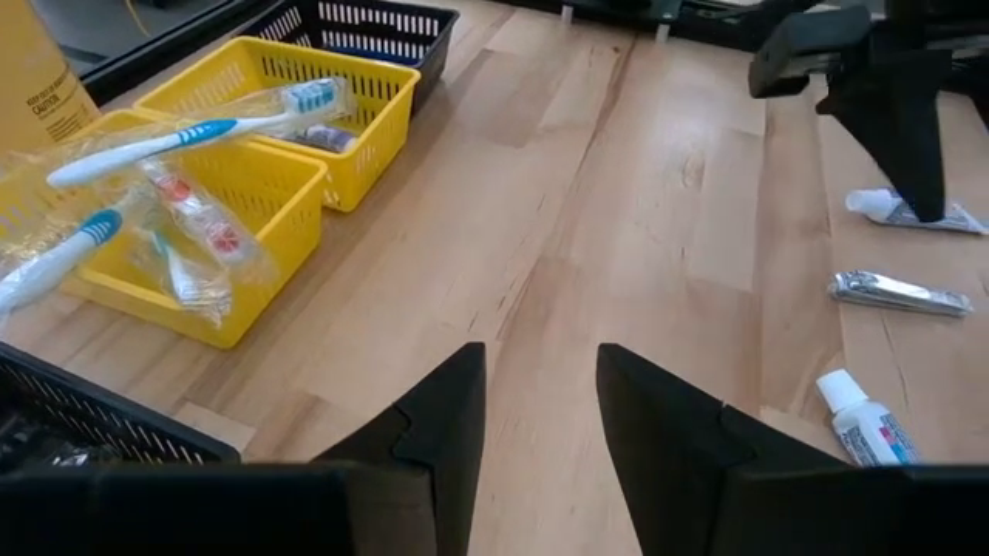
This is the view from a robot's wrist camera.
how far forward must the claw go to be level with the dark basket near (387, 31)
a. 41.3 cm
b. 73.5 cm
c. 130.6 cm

a

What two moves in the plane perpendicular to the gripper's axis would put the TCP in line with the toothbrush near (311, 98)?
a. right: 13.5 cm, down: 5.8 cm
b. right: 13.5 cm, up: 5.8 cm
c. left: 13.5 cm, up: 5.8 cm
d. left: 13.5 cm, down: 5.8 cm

c

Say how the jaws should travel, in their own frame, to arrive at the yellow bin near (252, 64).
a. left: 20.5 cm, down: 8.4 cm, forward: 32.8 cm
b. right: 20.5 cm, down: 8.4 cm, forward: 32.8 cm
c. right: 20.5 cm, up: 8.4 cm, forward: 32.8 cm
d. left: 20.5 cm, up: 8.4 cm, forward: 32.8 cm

d

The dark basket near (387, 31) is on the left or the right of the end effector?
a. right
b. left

b

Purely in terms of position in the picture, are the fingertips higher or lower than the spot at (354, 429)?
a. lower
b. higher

b

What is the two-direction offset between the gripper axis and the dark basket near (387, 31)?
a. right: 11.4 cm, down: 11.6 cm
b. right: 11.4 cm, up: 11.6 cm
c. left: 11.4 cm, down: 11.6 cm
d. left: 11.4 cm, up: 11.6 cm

d

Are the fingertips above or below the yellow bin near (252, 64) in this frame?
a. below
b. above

a

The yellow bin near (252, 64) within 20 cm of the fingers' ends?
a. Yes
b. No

b

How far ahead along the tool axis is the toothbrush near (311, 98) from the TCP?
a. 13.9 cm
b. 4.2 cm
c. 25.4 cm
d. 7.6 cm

c

